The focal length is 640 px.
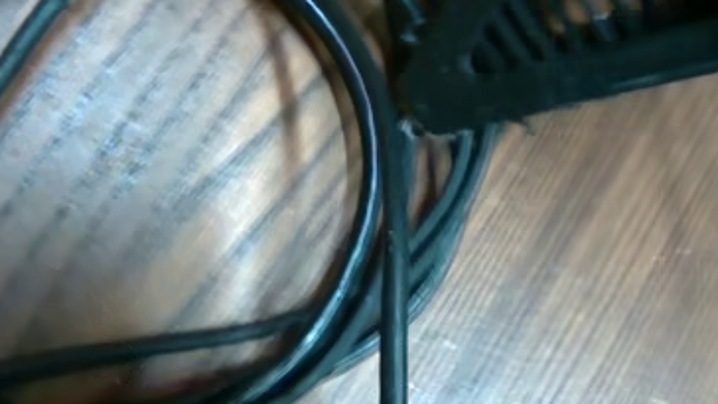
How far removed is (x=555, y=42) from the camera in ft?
0.410

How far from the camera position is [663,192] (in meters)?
0.172

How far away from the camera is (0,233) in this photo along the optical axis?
0.375ft

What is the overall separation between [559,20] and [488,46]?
0.047 ft

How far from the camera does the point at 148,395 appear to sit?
0.120m

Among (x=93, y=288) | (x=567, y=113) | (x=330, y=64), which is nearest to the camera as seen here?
(x=93, y=288)

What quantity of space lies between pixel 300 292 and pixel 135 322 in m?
0.032

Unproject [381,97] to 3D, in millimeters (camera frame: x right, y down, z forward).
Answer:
(5, -22, 138)

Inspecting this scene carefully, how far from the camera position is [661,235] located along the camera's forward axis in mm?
171

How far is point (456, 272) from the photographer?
14.6cm

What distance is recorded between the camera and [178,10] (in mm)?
128

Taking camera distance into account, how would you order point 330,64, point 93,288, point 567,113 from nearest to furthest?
point 93,288
point 330,64
point 567,113

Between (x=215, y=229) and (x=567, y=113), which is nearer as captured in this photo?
(x=215, y=229)

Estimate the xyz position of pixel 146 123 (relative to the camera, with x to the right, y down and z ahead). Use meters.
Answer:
(-0.040, -0.015, 0.124)

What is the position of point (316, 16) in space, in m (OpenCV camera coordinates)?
(-0.008, -0.038, 0.134)

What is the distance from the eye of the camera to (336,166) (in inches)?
5.42

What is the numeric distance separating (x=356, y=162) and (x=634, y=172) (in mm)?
80

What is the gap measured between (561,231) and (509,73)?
0.050m

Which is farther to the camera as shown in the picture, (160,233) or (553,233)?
(553,233)

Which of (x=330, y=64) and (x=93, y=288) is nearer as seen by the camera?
(x=93, y=288)

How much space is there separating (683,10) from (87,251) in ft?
0.388

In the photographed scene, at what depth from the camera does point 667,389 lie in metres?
0.168

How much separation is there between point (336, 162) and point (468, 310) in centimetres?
4.6
